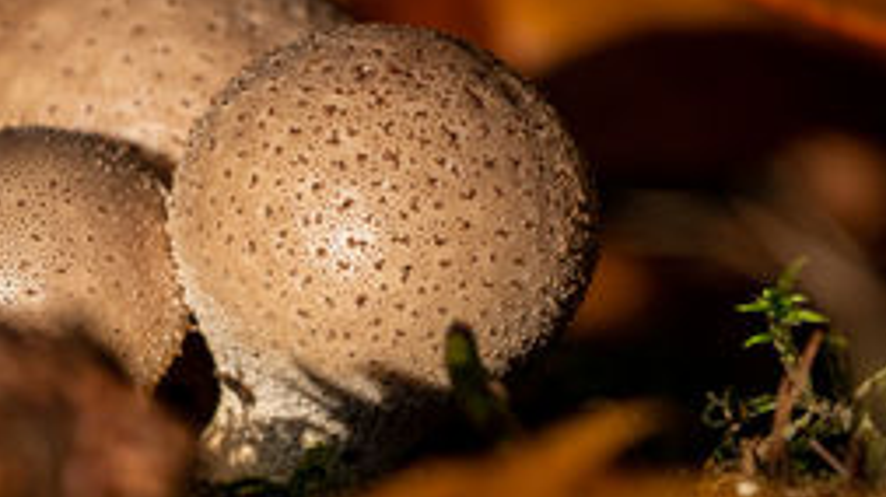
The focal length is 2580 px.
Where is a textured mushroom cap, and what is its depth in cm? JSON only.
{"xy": [110, 40], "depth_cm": 21.2}
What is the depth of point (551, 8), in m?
0.285
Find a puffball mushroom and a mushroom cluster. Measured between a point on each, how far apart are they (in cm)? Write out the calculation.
Puffball mushroom: pixel (369, 239), depth ~ 18.6 cm
Mushroom cluster: pixel (239, 190), depth ~ 18.9 cm
Gap in the image plane ~ 1.0 cm
Depth gap = 18.9 - 18.6 = 0.3 cm
Distance = sqrt(gap in the image plane**2 + depth gap**2) = sqrt(1.0**2 + 0.3**2) = 1.0 cm
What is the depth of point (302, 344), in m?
0.191
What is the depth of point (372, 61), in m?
0.189
